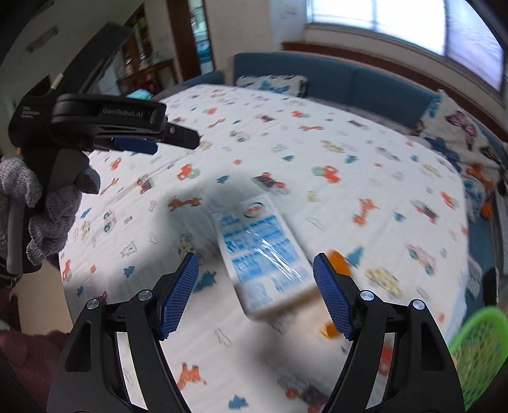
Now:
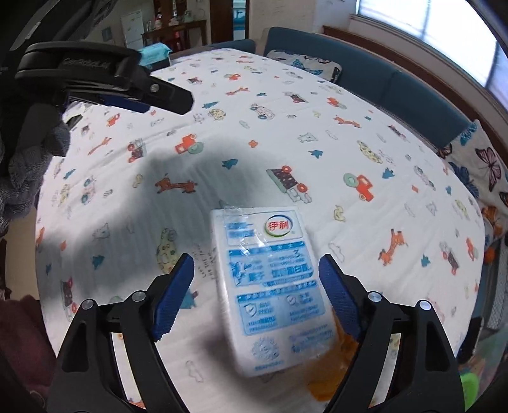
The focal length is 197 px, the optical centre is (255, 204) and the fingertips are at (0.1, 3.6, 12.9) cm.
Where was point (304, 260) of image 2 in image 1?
[277, 228]
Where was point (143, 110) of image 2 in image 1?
[153, 150]
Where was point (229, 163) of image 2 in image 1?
[222, 179]
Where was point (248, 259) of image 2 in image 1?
[237, 237]
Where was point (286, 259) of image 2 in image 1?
[263, 231]
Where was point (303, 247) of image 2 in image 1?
[274, 219]
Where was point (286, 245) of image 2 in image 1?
[262, 221]
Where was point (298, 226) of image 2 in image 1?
[270, 207]
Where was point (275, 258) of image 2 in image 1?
[255, 232]
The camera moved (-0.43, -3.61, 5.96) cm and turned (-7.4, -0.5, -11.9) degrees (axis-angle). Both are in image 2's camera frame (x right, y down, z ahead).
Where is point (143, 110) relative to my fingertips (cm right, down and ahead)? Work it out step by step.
Match in image 1: (153, 150)
Lens distortion: too large to triangulate
Depth ~ 16.8 cm
Right of the camera ~ -12.2 cm
Down from the camera ~ -10.2 cm
From the fingertips = (right, down, depth) - fingertips = (-12.2, -10.2, 16.8) - (0.1, 3.6, 12.9) = (-12.3, -13.8, 3.9) cm
Between the fingers? no
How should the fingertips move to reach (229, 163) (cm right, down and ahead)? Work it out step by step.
Match in image 1: (222, 179)
Lens distortion: small
With the camera's turn undone = (222, 179) rotated by (7.4, 0.5, 11.9) degrees = (232, 146)
Disparity in y = 146 - 163 = -17 px
Pixels from centre = 146 - 204 = -58 px
Depth = (focal length * move down - pixels from centre * move ahead) / disparity = (197 * (-3.61) - (-58) * 5.96) / (-17) = (-711.17 - (-345.68)) / (-17) = -365.49 / (-17) = 21.5 cm
Right of the camera ~ -2.9 cm
Down from the camera ~ -4.7 cm
From the fingertips = (right, down, depth) - fingertips = (-2.9, -4.7, 21.5) - (0.1, 3.6, 12.9) = (-3.0, -8.3, 8.6) cm
Between the fingers? no
